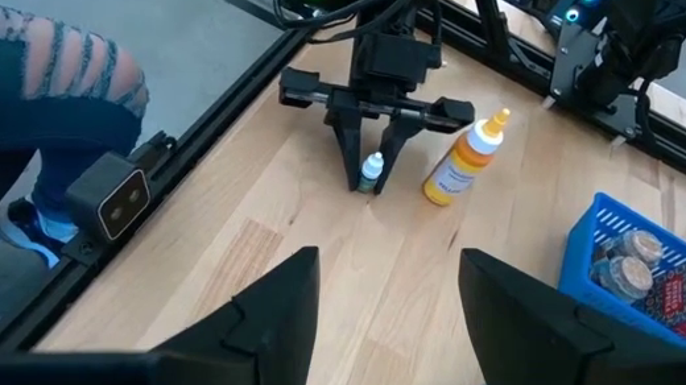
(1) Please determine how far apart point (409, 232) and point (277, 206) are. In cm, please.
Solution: approx 12.2 cm
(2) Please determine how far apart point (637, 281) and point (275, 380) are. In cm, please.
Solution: approx 38.9 cm
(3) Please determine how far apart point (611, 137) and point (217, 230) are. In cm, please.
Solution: approx 51.7 cm
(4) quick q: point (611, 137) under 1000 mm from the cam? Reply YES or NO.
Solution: YES
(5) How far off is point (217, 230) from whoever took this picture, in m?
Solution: Somewhere near 0.346 m.
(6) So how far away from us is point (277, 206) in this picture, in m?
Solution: Maybe 0.373 m.
